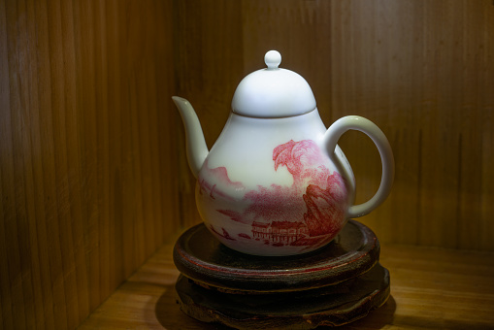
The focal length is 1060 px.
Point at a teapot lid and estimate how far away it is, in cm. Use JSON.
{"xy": [273, 92], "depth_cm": 70.6}
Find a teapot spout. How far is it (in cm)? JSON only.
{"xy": [192, 135], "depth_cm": 74.7}
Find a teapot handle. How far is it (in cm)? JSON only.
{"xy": [381, 148], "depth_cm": 71.3}
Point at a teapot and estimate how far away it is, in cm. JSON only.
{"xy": [278, 167], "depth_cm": 69.7}
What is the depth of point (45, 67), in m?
0.685
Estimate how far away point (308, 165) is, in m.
0.699
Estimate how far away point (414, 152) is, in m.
0.843
